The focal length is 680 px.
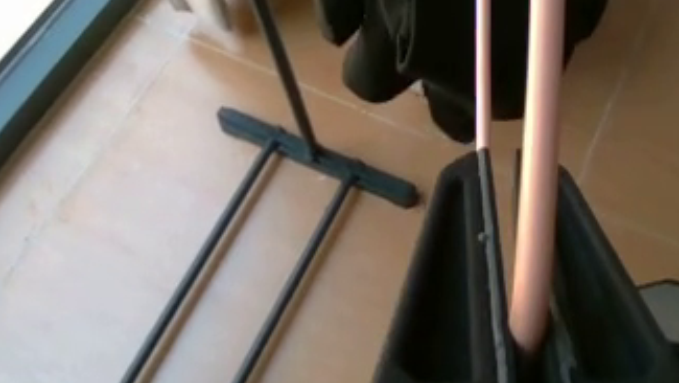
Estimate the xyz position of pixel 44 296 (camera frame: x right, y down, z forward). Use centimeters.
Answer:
(-48.6, 17.7, 122.9)

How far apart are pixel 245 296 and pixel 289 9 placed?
0.604 metres

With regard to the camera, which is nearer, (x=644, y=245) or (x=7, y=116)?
(x=644, y=245)

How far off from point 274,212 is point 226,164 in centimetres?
13.9

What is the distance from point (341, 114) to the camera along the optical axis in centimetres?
129.8

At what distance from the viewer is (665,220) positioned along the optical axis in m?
1.108

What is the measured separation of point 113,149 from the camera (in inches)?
52.63

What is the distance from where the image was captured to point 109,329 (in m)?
1.183

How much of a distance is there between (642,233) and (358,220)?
49.5 centimetres

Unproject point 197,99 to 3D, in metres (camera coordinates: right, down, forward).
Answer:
(-0.262, -0.175, 1.359)

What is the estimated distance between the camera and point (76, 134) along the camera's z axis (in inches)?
53.67

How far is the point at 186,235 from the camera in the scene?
1.236m

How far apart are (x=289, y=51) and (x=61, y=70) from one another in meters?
0.434

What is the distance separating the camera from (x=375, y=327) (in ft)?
3.641

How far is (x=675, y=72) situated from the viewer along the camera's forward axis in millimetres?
1228

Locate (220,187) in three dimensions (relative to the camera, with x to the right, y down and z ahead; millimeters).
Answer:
(-205, -7, 1267)

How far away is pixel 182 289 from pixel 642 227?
79.2 cm

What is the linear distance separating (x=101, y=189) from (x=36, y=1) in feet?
1.536

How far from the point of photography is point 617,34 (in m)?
1.285
